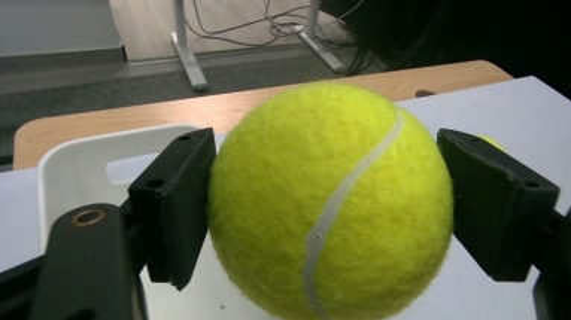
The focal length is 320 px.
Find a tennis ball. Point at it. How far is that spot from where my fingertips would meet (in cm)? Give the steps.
Where the fingertips would meet: at (318, 164), depth: about 10.8 cm
Tennis ball: at (331, 201), depth: about 7.3 cm
Ahead = object depth - fingertip depth = 7.3 - 10.8 = -3.5 cm
Right of the fingertips: about 0.2 cm
Down from the fingertips: about 1.0 cm
Distance = sqrt(ahead^2 + right^2 + down^2) = sqrt((-3.5)^2 + 0.2^2 + 1.0^2) = 3.6 cm
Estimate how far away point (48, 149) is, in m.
0.335
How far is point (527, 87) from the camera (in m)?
0.577
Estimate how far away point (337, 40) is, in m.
2.204
